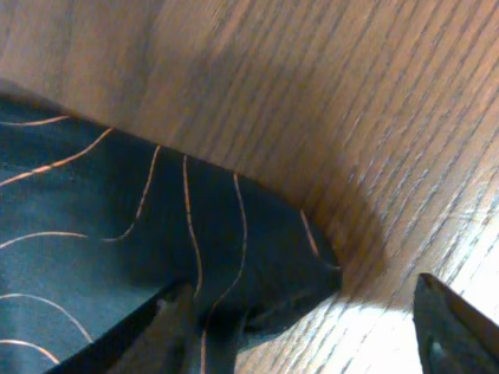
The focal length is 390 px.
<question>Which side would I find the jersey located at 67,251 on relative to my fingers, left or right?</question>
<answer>That's left.</answer>
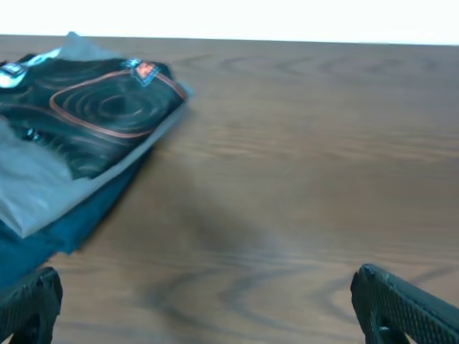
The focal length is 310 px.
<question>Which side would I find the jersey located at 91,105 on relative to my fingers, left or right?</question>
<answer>That's left.</answer>
